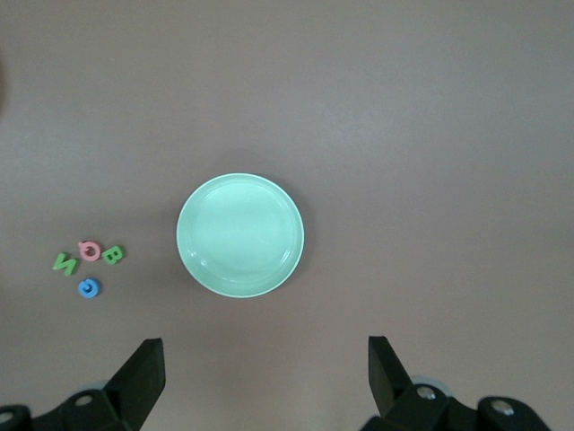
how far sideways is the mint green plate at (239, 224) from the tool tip 6.4 centimeters to the left.
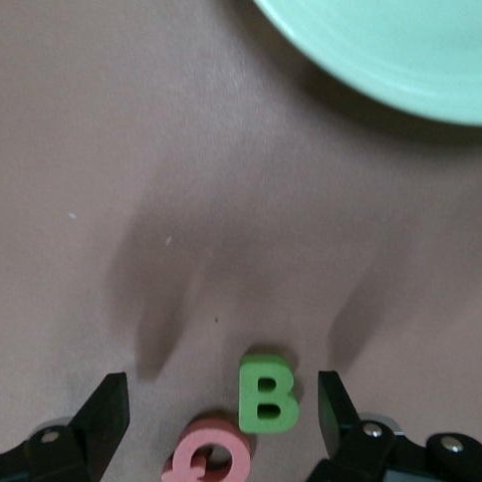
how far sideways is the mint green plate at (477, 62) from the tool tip 9.4 centimeters to the right.
